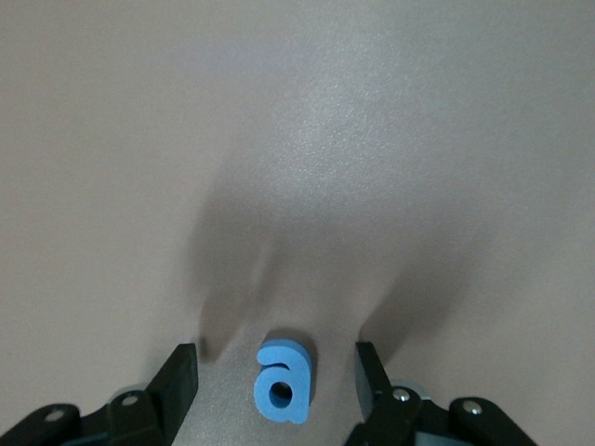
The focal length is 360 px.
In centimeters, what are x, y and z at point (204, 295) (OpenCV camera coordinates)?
(-4.1, 3.1, 15.6)

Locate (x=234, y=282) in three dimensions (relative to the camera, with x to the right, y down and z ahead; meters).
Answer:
(-0.028, 0.025, 0.155)

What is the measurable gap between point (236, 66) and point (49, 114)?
87mm

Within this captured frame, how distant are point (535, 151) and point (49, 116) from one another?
0.20 m

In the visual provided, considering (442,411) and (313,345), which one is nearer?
(442,411)

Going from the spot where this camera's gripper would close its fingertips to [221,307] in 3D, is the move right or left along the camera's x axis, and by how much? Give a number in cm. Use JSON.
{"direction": "left", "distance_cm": 2.3}

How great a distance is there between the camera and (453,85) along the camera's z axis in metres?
0.14

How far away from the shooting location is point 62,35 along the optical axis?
6.11 inches

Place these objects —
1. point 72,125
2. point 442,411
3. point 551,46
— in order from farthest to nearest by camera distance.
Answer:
point 72,125 > point 551,46 > point 442,411

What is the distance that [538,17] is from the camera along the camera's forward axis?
13.7 centimetres

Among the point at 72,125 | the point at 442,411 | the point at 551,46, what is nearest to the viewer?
the point at 442,411

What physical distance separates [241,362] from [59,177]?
11.5 cm

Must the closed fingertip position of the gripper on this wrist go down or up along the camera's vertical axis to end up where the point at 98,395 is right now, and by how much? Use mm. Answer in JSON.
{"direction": "down", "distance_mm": 19}

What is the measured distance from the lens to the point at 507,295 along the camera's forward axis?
0.472 ft

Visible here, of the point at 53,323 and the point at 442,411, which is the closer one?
the point at 442,411

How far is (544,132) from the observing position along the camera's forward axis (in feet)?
0.46

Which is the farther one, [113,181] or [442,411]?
[113,181]

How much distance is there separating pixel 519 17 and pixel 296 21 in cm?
8.6

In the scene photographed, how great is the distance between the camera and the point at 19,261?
16.4 centimetres

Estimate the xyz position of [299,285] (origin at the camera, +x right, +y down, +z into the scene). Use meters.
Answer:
(0.000, 0.026, 0.152)

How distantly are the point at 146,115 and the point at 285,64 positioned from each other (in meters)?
0.06

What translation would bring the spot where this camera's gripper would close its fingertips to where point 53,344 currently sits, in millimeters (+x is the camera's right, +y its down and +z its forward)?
(-103, -4, 1)

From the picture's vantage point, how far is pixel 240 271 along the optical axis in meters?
0.15

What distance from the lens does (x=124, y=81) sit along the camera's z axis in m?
0.15

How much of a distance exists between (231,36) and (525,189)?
0.439 ft

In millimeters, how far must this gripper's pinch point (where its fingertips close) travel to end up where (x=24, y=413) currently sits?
122

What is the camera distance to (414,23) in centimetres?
14.1
